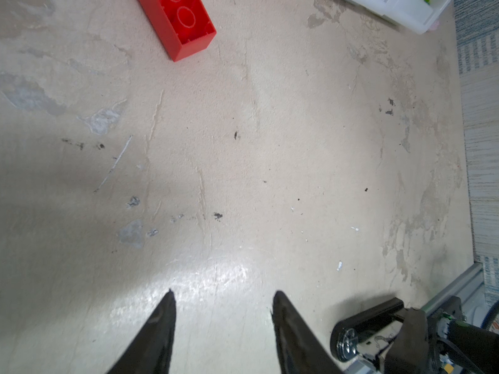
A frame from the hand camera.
To line the gripper up with the bins located at (406, 16), it should move 24.4 cm right and 14.6 cm up.
The planar move that aligns the end effector with the loose brick located at (183, 26) is 2.5 cm left and 11.1 cm up.
Measured along the approach axis, the fingertips are short of the loose brick located at (183, 26) by 10.6 cm.
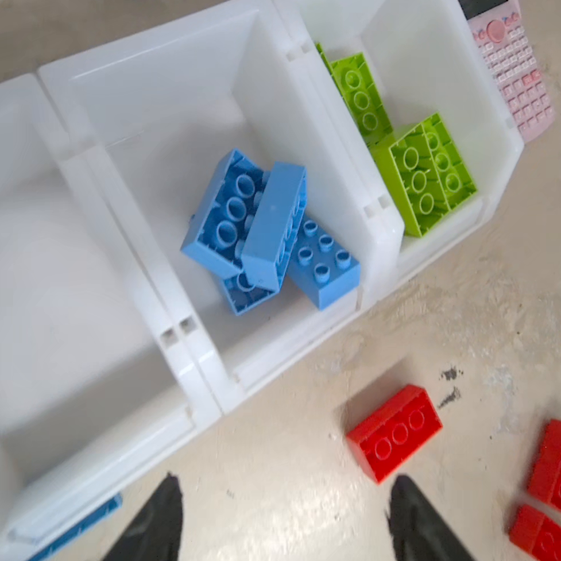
To line the gripper up with the containers located at (144, 40), it should move 6.3 cm left and 9.7 cm up.
Measured along the approach axis, the fingertips are short of the containers located at (144, 40) by 14.8 cm.
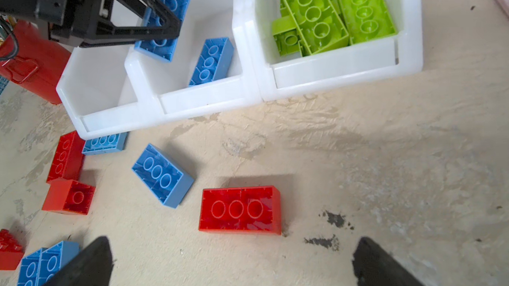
Measured along the approach axis, the fingertips are short of the red lego located at (239, 210) by 8.3 cm.
